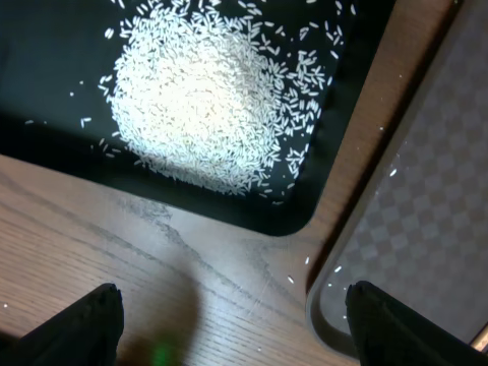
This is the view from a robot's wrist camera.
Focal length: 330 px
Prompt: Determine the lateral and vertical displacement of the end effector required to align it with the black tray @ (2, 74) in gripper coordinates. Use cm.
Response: left 16.9 centimetres; up 3.8 centimetres

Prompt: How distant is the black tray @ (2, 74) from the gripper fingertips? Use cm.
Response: 25.1 centimetres

